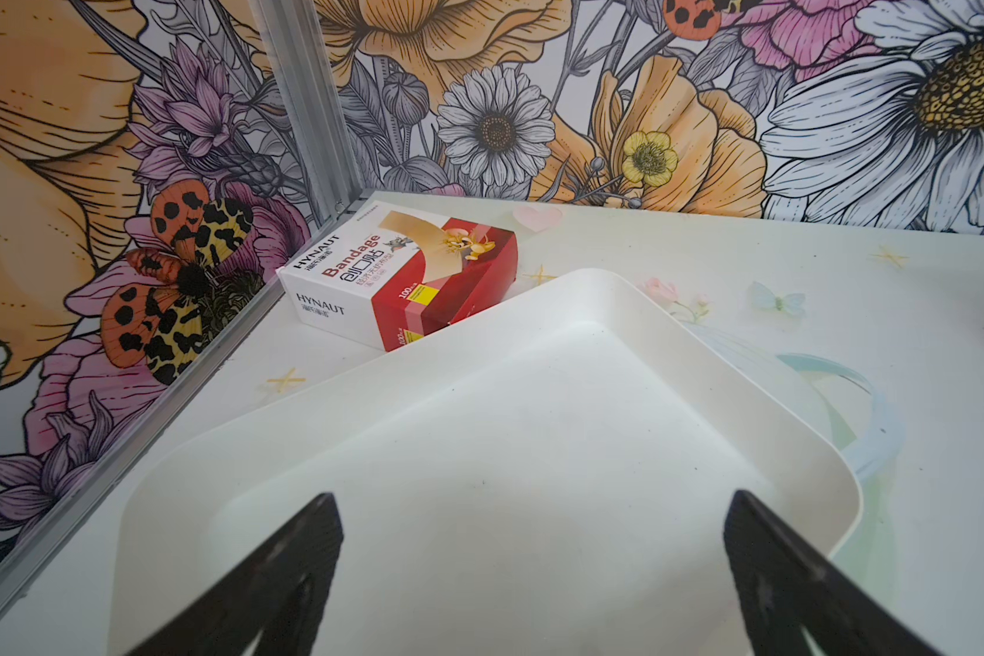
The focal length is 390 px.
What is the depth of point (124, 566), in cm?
14.8
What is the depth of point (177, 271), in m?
0.31
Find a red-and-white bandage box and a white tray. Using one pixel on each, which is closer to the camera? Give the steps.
Red-and-white bandage box: pixel (407, 269), depth ≈ 26.5 cm
White tray: pixel (536, 454), depth ≈ 21.5 cm
Comparison: 21.5 < 26.5
Answer: white tray
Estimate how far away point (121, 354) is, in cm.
27.2
